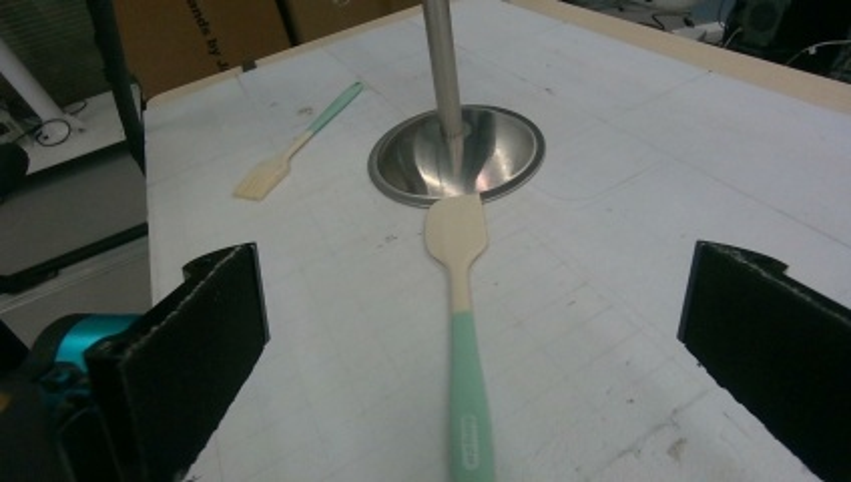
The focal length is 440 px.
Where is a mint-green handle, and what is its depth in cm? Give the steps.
Position in the image: (470, 444)
Edges: (450, 396), (484, 396)
Size in the image = 484 - 450 = 34 px
Real size ~ 1.6 cm
Distance = focal length * real size / size in the image = 440 * 1.6 / 34 = 20.7 cm
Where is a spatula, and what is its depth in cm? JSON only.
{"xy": [456, 231], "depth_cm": 29.3}
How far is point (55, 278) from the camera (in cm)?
125.5
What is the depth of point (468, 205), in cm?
30.9
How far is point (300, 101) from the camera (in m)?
0.49
